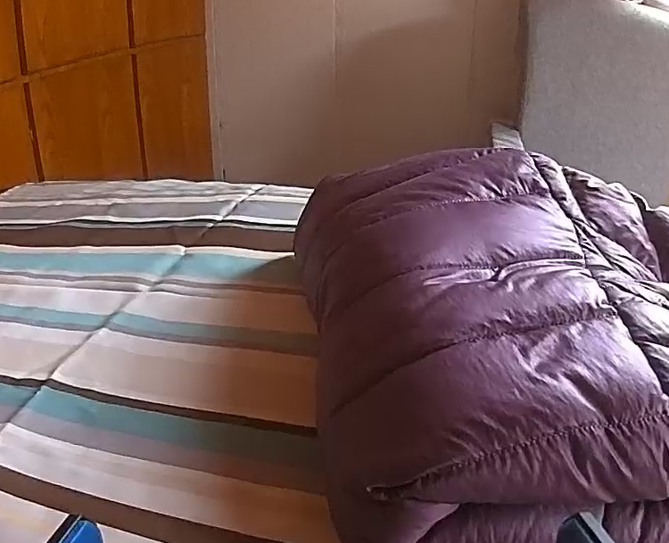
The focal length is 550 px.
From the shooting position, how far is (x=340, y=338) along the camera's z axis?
27.2 centimetres

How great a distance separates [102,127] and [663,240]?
118.9 cm

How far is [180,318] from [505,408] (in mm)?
295

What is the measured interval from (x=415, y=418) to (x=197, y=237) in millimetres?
403

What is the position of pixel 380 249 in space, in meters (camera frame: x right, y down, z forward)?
(0.026, -0.013, 0.310)

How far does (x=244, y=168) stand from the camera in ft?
5.438

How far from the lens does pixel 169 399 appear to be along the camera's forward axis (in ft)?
1.102

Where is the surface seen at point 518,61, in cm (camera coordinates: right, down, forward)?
(41.8, -49.9, 115.6)

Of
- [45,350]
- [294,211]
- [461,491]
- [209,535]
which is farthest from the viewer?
[294,211]

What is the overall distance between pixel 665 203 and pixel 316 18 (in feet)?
3.294

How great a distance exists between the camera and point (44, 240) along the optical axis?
570 millimetres

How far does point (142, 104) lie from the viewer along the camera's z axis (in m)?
1.309

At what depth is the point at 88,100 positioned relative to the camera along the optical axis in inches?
44.18

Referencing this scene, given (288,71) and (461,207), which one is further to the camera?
(288,71)

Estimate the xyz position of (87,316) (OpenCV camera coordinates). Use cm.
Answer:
(-20.8, 3.2, 42.9)

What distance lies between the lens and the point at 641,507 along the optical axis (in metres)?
0.201

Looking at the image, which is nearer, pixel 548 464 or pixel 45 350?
pixel 548 464

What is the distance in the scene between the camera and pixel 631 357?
21.8 centimetres

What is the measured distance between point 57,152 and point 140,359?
88.7 centimetres

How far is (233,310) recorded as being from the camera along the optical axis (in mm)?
435

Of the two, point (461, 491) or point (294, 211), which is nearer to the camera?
point (461, 491)

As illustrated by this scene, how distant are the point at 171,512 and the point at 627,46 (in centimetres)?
122.5

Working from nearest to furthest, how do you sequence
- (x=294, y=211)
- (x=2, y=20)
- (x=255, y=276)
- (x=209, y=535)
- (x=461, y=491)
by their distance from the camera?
(x=461, y=491), (x=209, y=535), (x=255, y=276), (x=294, y=211), (x=2, y=20)
